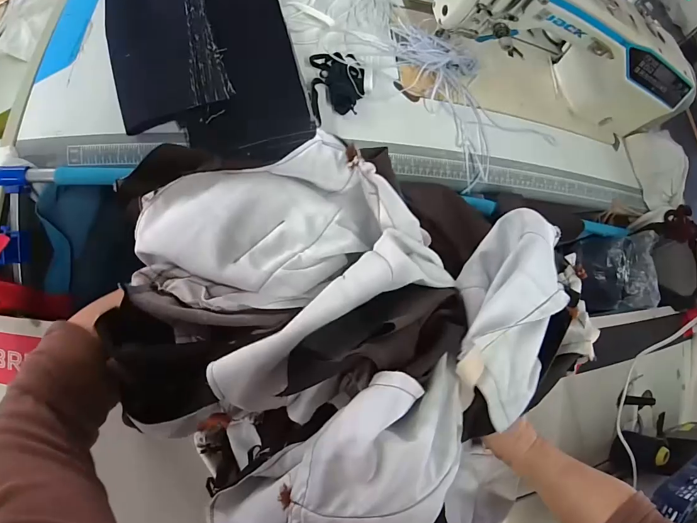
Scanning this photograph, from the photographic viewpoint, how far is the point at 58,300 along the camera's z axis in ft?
1.421

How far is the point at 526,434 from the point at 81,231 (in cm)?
60.8

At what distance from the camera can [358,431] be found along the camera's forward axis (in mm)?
200

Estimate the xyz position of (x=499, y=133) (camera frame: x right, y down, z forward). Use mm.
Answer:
(224, -179, 512)

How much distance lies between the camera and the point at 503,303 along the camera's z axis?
24.8cm

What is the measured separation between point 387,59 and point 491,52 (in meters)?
0.209

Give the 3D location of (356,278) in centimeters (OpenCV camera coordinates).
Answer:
(0.6, 1.1, 25.1)

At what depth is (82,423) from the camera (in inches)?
8.32

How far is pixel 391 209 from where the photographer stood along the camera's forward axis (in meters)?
0.293

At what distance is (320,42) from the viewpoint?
46.3 centimetres

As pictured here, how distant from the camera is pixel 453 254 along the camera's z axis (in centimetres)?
34.6

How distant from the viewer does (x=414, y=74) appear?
494mm

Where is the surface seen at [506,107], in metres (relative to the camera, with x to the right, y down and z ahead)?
(0.251, -0.230, 0.528)

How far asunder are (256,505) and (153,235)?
8.90 inches

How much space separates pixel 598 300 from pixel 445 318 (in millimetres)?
516

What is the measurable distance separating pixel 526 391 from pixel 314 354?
14.5cm

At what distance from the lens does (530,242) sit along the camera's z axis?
258mm

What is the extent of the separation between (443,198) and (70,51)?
53.0 cm
